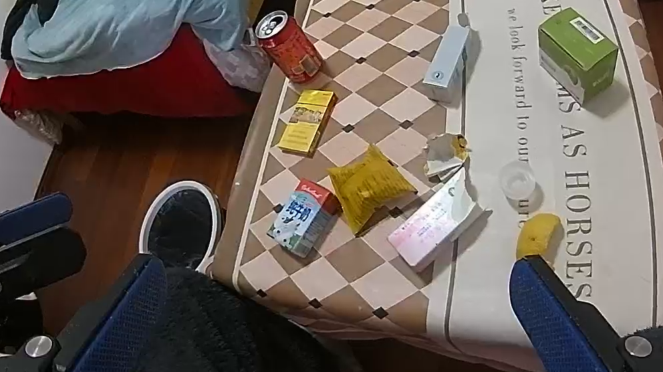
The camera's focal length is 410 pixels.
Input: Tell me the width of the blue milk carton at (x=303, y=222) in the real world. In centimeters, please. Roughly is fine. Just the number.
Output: 6
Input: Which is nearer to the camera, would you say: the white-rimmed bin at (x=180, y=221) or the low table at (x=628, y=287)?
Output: low table
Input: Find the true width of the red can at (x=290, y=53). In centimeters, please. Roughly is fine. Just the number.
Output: 6
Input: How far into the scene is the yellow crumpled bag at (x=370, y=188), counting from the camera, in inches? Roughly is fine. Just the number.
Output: 18
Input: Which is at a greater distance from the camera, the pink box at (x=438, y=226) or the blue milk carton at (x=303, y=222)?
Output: blue milk carton
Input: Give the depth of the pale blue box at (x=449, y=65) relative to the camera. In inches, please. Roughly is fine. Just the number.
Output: 20
